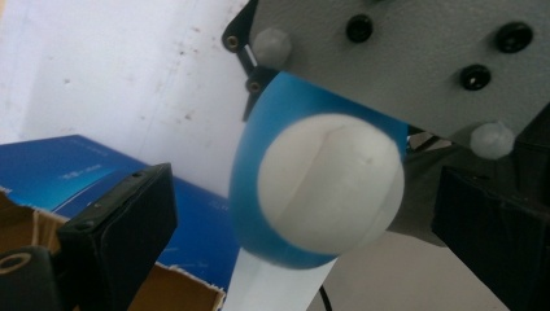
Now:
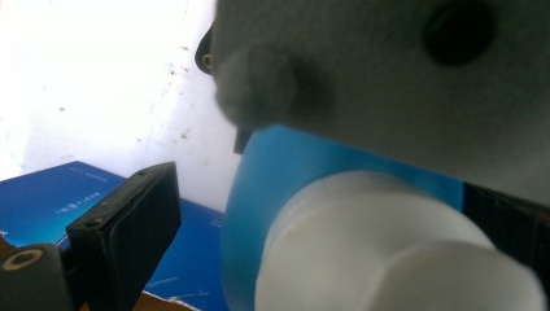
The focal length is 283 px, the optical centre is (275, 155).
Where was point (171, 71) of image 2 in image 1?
[181, 51]
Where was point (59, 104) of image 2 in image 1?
[63, 76]
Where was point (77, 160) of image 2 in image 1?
[77, 133]
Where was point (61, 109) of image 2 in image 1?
[66, 81]
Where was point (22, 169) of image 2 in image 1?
[21, 136]
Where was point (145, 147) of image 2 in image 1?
[148, 125]
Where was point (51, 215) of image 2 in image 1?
[53, 180]
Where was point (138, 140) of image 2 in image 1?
[141, 118]
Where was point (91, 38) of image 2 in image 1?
[102, 11]
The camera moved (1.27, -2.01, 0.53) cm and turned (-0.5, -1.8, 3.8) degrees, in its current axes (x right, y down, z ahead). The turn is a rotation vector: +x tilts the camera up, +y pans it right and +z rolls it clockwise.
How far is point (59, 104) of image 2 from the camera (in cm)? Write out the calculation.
Match in image 1: (63, 76)
Lens distortion: small
Without the rotation = (63, 76) rotated by (0.5, 1.8, -3.8) degrees = (71, 89)
Disparity in y = 89 - 104 = -15 px
Pixels from centre = 89 - 155 = -66 px
Depth = (focal length * move down - pixels from centre * move ahead) / disparity = (283 * (-2.01) - (-66) * 0.53) / (-15) = (-568.83 - (-34.98)) / (-15) = -533.85 / (-15) = 35.6 cm
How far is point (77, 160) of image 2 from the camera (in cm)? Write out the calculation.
Match in image 1: (77, 133)
Lens distortion: small
Without the rotation = (77, 133) rotated by (0.5, 1.8, -3.8) degrees = (89, 144)
Disparity in y = 144 - 160 = -16 px
Pixels from centre = 144 - 155 = -11 px
Depth = (focal length * move down - pixels from centre * move ahead) / disparity = (283 * (-2.01) - (-11) * 0.53) / (-16) = (-568.83 - (-5.83)) / (-16) = -563 / (-16) = 35.2 cm
